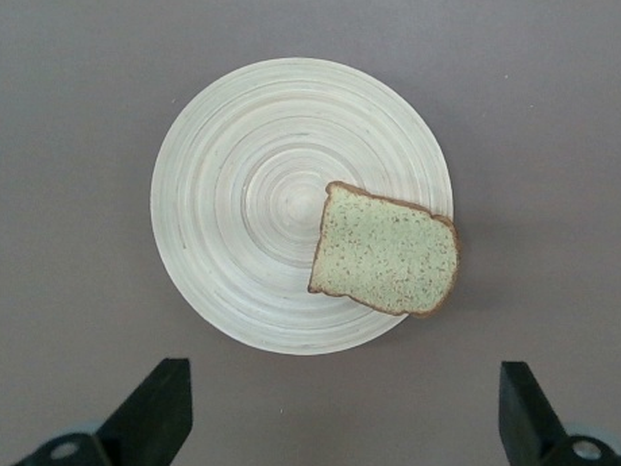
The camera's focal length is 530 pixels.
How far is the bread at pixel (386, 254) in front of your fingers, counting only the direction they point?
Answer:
About 34.3 centimeters, forward only.
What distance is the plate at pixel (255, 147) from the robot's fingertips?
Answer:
Around 39.6 centimeters, I'd say.
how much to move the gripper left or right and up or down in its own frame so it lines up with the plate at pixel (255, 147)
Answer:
The alignment correction needed for the plate at pixel (255, 147) in the end effector's frame is 11.7 centimeters to the left and 5.6 centimeters up.
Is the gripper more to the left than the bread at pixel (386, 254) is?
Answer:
Yes.
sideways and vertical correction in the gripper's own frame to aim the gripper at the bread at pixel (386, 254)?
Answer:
The gripper should go 1.5 centimeters to the right and 4.7 centimeters down.
